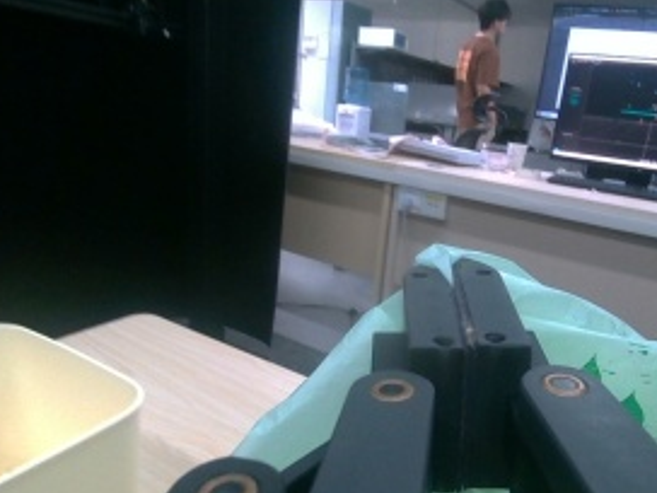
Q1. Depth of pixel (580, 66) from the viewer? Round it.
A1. It's about 1.7 metres away.

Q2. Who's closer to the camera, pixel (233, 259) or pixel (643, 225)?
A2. Pixel (643, 225) is in front.

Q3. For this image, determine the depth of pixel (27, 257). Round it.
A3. Estimated at 1.4 metres.

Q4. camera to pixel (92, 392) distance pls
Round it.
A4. Around 0.3 metres.

